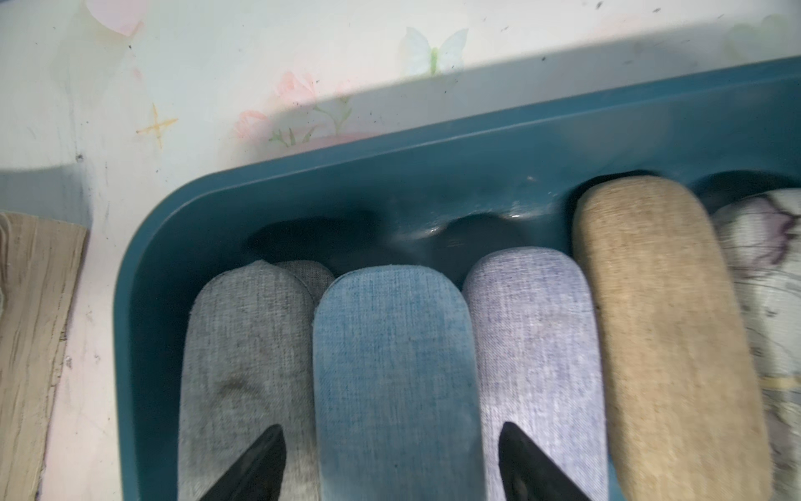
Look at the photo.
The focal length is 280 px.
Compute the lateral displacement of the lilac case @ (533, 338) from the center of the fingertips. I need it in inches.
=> Right 2.5 inches
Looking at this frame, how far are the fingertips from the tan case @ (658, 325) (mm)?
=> Roughly 127 millimetres
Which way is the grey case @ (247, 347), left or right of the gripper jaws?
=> Left
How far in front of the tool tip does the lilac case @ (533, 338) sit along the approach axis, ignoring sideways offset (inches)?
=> Roughly 1.4 inches
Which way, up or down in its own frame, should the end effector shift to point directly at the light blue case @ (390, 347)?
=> Up
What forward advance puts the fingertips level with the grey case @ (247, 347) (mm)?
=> Roughly 22 millimetres
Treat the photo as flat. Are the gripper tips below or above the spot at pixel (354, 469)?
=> Above
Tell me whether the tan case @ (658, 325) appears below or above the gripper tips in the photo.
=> Above
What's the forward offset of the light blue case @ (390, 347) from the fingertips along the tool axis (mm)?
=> Roughly 11 millimetres
